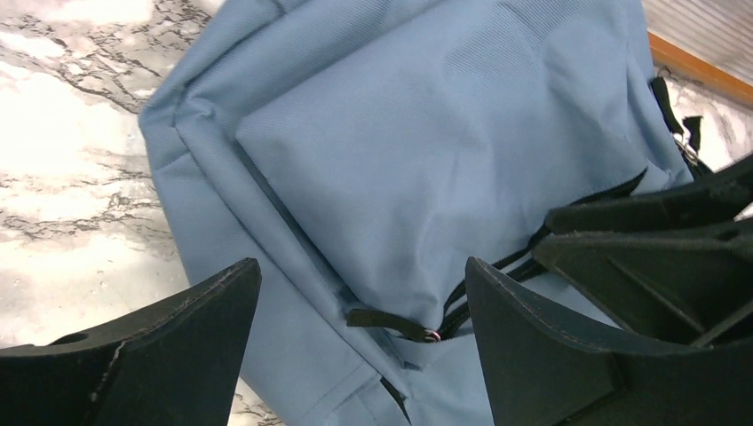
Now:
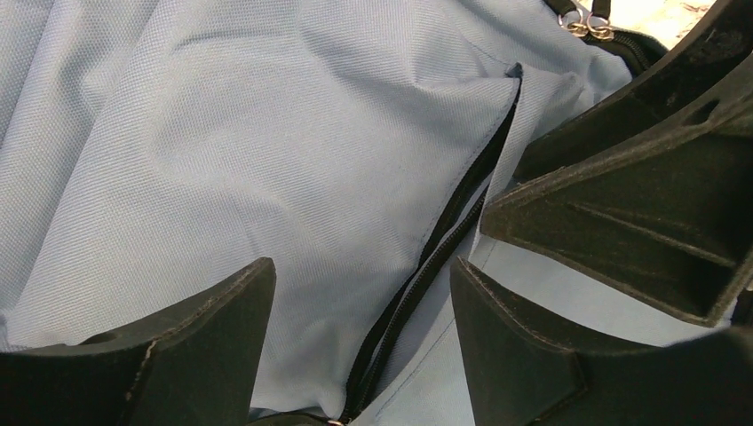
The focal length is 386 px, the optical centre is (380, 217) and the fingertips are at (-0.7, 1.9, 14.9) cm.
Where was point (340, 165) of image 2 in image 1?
[522, 147]
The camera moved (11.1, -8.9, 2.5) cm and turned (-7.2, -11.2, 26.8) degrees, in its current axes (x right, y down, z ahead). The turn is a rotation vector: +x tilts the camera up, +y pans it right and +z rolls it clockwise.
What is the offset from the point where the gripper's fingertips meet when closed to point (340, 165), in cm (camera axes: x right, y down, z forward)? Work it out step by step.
Match in image 1: (522, 147)
Lens distortion: small
Without the rotation = (522, 147) rotated by (7.2, 11.2, -26.8) degrees = (554, 4)
Disparity in x = 554 - 340 = 214 px
Pixels from centre = 554 - 380 = 174 px
Depth = (focal length × move right - pixels from centre × move ahead) / disparity = (386 × 11.1 - 174 × 2.5) / 214 = (4284.6 - 435) / 214 = 3849.6 / 214 = 18.0 cm
Right of the camera = (x - centre x) × depth / focal length = (340 - 380) × 18.0 / 386 = -1.9 cm
Down from the camera = (y - centre y) × depth / focal length = (165 - 217) × 18.0 / 386 = -2.4 cm
Offset = (right, down, depth) - fingertips = (-1.9, -2.4, 18.0) - (-0.7, 1.9, 14.9) = (-1.2, -4.3, 3.1) cm
Between the fingers? no
